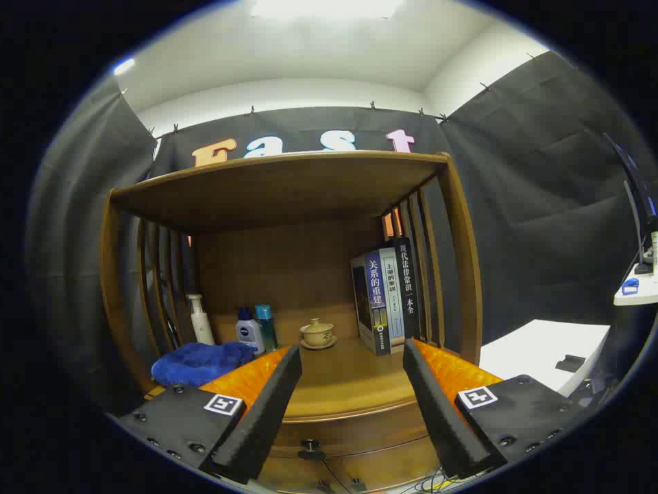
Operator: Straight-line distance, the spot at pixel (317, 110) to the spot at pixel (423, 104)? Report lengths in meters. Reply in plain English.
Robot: The Euclidean distance from the spot at pixel (317, 110) to the spot at pixel (423, 104) measures 1.003 metres.
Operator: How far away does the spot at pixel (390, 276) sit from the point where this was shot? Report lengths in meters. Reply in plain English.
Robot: The spot at pixel (390, 276) sits 0.431 metres from the camera.
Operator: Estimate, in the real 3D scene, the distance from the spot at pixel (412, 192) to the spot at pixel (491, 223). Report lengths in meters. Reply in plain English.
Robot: From the spot at pixel (412, 192) to the spot at pixel (491, 223) it is 0.889 metres.
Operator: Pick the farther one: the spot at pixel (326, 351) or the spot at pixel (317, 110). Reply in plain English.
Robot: Looking at the spot at pixel (326, 351) and the spot at pixel (317, 110), the one further back is the spot at pixel (317, 110).
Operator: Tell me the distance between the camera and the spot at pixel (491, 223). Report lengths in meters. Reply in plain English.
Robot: The spot at pixel (491, 223) has a depth from the camera of 0.982 metres.
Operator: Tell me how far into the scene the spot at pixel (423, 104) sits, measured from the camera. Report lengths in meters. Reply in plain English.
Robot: From the look of it, the spot at pixel (423, 104) is 1.423 metres from the camera.
